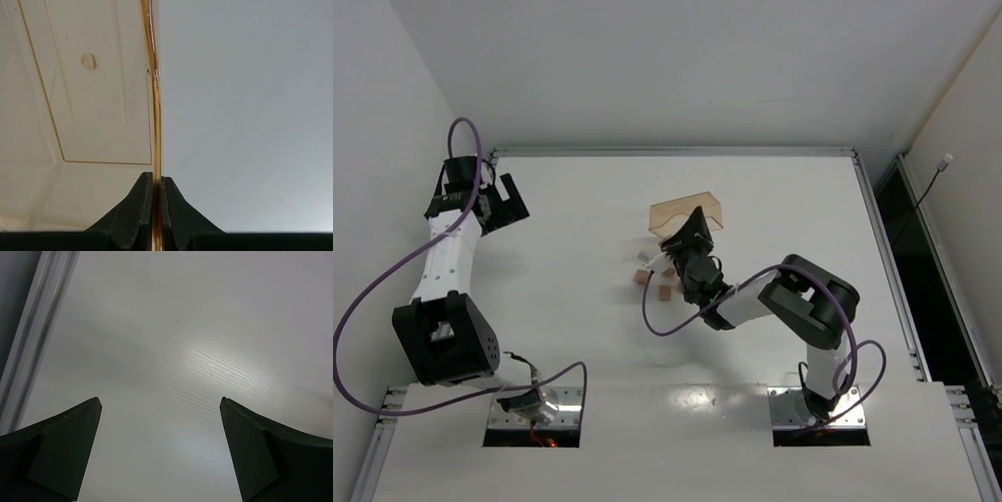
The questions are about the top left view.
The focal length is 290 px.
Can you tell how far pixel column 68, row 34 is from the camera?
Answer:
0.190 m.
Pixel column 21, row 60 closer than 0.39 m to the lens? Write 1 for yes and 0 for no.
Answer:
1
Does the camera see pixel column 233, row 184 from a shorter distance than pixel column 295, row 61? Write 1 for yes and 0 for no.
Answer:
0
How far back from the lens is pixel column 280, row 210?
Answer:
0.794 m.
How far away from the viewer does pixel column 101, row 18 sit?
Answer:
0.188 m.
